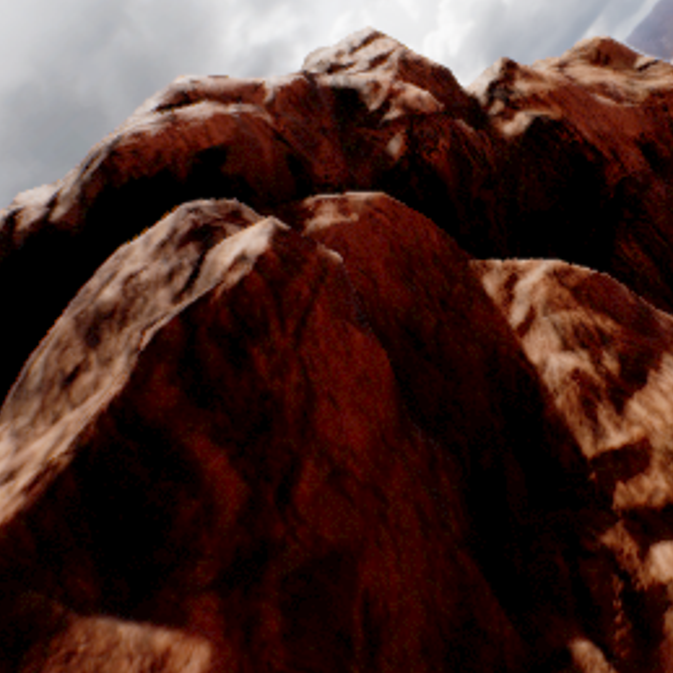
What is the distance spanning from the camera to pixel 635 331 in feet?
35.4

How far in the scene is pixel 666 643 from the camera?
23.9 feet

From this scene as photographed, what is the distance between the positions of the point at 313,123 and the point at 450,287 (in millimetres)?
4406

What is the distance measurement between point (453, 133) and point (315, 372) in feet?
27.5

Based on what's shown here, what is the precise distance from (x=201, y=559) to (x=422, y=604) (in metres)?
2.01

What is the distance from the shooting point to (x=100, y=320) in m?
9.07

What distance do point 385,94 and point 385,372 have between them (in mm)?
8520

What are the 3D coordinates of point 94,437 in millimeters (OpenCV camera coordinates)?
(-1791, 718, 7092)

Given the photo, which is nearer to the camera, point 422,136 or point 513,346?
point 513,346

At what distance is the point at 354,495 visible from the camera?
7.77 metres

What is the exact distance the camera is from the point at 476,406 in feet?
33.5

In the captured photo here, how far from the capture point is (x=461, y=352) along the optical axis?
10.9 meters

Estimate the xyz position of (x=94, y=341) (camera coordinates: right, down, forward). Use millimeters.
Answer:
(-2295, -26, 8890)

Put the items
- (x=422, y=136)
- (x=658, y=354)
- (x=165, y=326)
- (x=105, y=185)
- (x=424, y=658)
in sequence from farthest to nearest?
(x=422, y=136), (x=105, y=185), (x=658, y=354), (x=165, y=326), (x=424, y=658)

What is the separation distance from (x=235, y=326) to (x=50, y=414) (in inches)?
75.4

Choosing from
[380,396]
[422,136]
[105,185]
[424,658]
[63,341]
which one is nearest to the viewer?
[424,658]

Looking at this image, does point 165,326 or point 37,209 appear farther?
point 37,209

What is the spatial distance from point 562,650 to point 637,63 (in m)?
18.8

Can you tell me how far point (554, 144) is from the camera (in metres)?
15.3

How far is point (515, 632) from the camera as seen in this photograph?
7.51 metres

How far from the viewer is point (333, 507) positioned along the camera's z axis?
7.56 metres

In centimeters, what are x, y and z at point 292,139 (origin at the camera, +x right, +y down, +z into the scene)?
(-67, -329, 1370)
